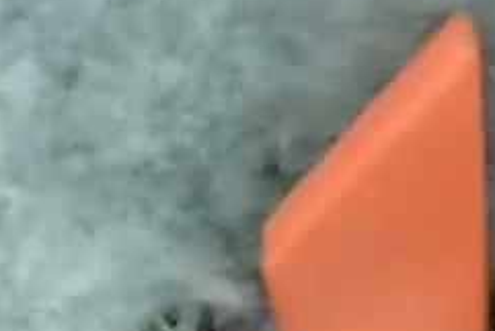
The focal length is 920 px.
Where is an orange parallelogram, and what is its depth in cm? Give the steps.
Pixel: (374, 247)
Opposite edges: (263, 266), (487, 258)
Span in pixels = √((487 - 263)² + (266 - 258)²) = 224 px
True span ≈ 2.5 cm
Distance = focal length · true span / span in pixels = 920 · 2.5 / 224 = 10.3 cm
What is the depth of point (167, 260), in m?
0.11
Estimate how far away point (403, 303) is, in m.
0.11
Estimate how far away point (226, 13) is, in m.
0.10
